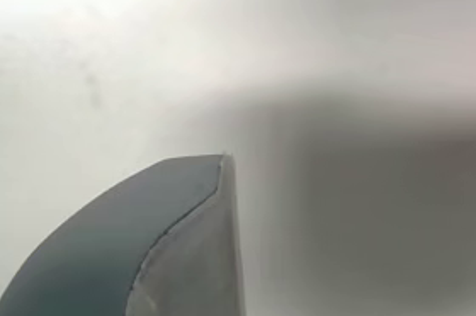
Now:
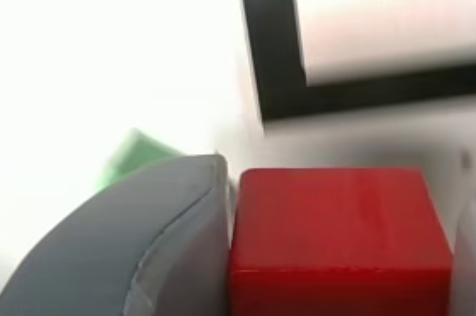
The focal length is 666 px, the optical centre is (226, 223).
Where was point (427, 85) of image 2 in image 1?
out of view
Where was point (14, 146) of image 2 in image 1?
out of view
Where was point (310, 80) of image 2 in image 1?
out of view
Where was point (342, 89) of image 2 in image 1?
out of view
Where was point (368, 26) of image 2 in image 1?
out of view
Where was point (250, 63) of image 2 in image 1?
out of view
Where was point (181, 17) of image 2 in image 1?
out of view
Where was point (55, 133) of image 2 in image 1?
out of view
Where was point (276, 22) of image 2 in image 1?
out of view
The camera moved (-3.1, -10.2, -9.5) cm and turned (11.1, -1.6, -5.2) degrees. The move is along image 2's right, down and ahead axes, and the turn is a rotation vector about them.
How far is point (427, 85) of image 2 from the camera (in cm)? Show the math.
Same point in image 1: out of view, so can't triangulate
Estimated depth ~ 23.5 cm
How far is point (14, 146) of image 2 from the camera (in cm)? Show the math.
Same point in image 1: out of view, so can't triangulate
Estimated depth ~ 26.4 cm
